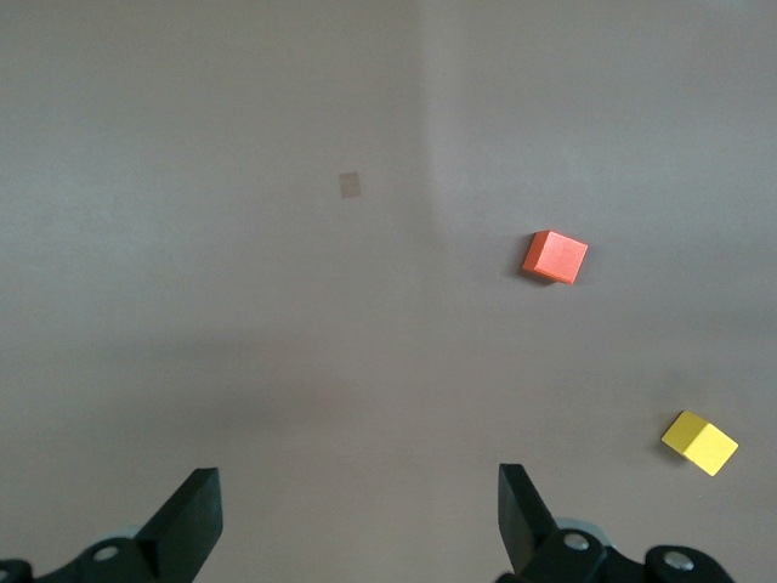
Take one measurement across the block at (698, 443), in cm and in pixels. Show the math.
True size ≈ 5.0 cm
Edge pixels: (688, 458), (712, 424)
Size in pixels = sqrt((712 - 688)^2 + (458 - 424)^2) = 42 px
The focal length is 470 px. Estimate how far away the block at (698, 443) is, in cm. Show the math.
Depth = focal length * true size / size in pixels = 470 * 5.0 / 42 = 56.0 cm
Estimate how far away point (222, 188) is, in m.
0.560
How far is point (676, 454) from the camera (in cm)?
61.0
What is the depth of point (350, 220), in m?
0.568
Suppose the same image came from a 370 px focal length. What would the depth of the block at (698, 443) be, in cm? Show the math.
Depth = focal length * true size / size in pixels = 370 * 5.0 / 42 = 44.0 cm
